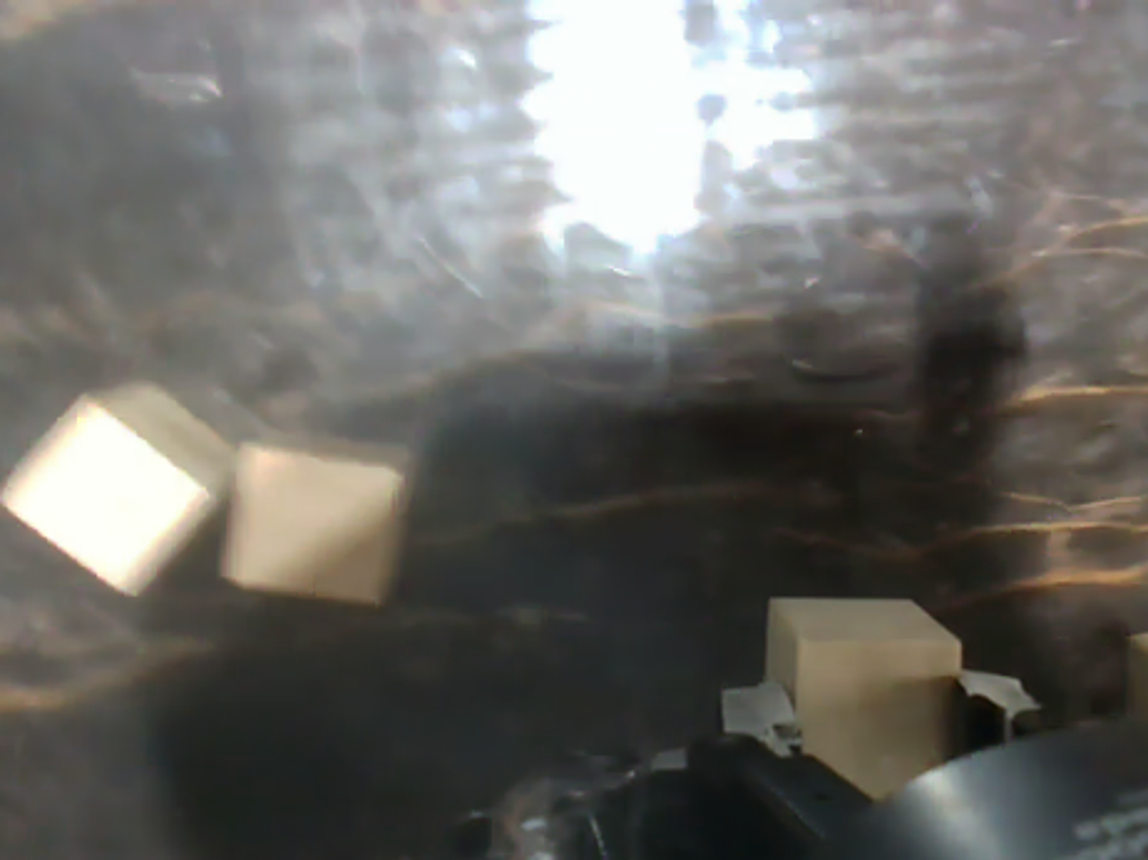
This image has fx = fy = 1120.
open gripper how much for the cube located at [115, 485] in mm? Just the number. 34
Please report the distance between the lens and the cube located at [115, 485]. [mm] Just the number. 225
